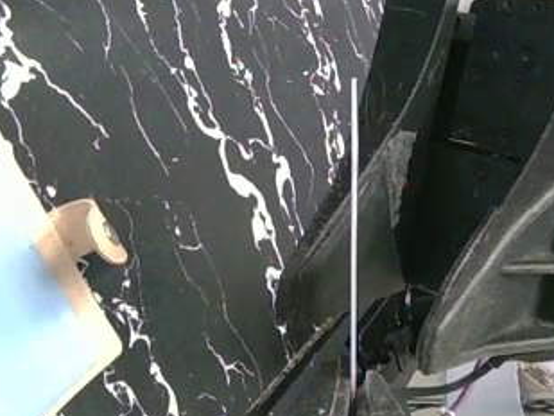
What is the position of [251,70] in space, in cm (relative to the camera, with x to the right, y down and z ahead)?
(-1.4, -8.1, 43.5)

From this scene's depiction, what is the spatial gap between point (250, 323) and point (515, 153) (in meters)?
0.209

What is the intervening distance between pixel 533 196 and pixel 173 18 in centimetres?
25.5

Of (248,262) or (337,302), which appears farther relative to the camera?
(248,262)

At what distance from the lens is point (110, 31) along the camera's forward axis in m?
0.342

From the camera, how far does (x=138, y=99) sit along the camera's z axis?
349mm

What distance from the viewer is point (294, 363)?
416mm

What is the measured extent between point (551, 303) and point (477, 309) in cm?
4.3

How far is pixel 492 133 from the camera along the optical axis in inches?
8.61

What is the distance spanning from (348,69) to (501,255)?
398 mm

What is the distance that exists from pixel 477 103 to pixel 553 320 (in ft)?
0.238

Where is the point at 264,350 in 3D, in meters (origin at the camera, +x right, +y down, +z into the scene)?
(-0.007, 0.080, 0.393)

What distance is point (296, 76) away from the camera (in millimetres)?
482

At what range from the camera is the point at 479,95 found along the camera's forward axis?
0.222 meters

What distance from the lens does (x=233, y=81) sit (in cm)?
41.8

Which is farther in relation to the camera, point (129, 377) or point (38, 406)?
point (129, 377)

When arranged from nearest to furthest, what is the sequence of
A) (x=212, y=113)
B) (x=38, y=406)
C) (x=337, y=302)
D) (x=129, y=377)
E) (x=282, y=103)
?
(x=337, y=302) → (x=38, y=406) → (x=129, y=377) → (x=212, y=113) → (x=282, y=103)

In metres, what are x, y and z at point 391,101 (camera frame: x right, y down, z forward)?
(0.034, -0.031, 0.210)

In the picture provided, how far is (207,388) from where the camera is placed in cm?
34.6

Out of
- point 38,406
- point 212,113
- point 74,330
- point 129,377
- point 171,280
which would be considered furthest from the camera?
point 212,113

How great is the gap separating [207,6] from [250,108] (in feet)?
0.197

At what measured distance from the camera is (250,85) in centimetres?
43.2

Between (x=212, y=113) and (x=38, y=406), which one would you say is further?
(x=212, y=113)
